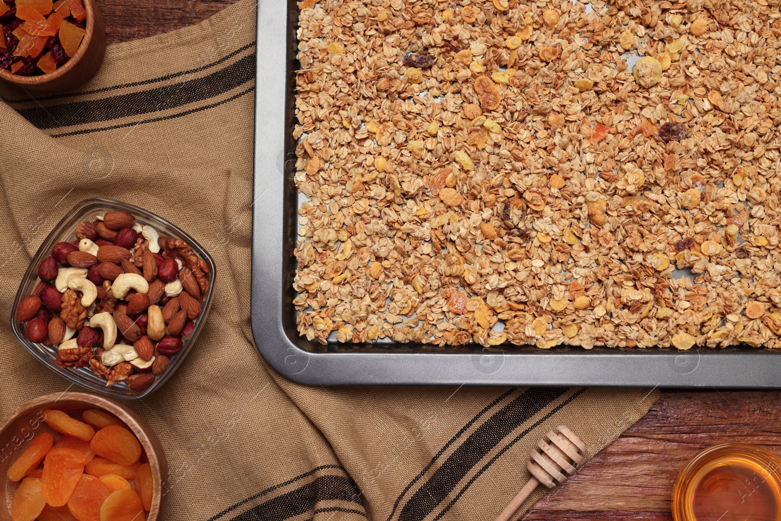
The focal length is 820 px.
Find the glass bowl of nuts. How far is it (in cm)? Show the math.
Pixel: (114, 298)
Edges: (34, 356), (194, 240)
Size in the image = sqrt((194 - 34)^2 + (356 - 240)^2) = 198 px
Actual size: about 13.5 cm
Depth = focal length * actual size / size in the image = 820 * 13.5 / 198 = 55.9 cm
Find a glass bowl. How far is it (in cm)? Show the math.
Pixel: (70, 235)
Edges: (90, 390), (121, 202)
Size in the image = sqrt((121 - 90)^2 + (390 - 202)^2) = 191 px
Actual size: about 13.2 cm
Depth = focal length * actual size / size in the image = 820 * 13.2 / 191 = 56.7 cm
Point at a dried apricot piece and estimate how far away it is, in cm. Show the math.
Pixel: (62, 474)
Edges: (51, 505), (70, 448)
Size in the image = sqrt((70 - 51)^2 + (505 - 448)^2) = 60 px
Actual size: about 4.1 cm
Depth = focal length * actual size / size in the image = 820 * 4.1 / 60 = 56.0 cm
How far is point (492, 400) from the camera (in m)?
0.593
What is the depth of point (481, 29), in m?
0.597
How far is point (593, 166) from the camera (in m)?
0.585
